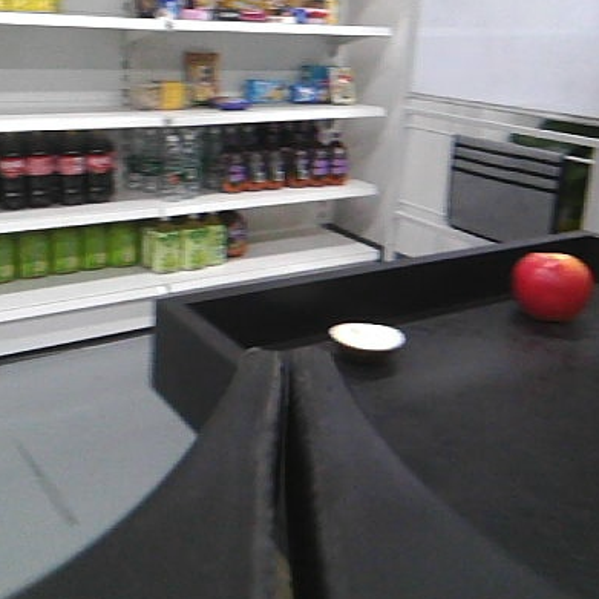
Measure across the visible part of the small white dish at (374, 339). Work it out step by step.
Physical span: about 8.0 cm
Endpoints: (333, 339), (405, 339)
Apparent span = 405 - 333 = 72 px
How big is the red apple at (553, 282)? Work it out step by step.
Physical span: about 8.5 cm
Endpoints: (553, 253), (553, 320)
Apparent span = 320 - 253 = 67 px
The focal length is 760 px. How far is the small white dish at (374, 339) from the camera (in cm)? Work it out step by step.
Depth = focal length * physical span / apparent span = 760 * 8.0 / 72 = 84.4 cm
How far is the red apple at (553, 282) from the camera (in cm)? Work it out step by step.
Depth = focal length * physical span / apparent span = 760 * 8.5 / 67 = 96.4 cm
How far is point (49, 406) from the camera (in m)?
2.08
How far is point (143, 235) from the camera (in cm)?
269.2
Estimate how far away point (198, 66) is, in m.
2.78
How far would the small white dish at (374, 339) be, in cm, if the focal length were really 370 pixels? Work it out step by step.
Depth = focal length * physical span / apparent span = 370 * 8.0 / 72 = 41.1 cm
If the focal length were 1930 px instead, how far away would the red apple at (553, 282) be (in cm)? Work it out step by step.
Depth = focal length * physical span / apparent span = 1930 * 8.5 / 67 = 244.9 cm
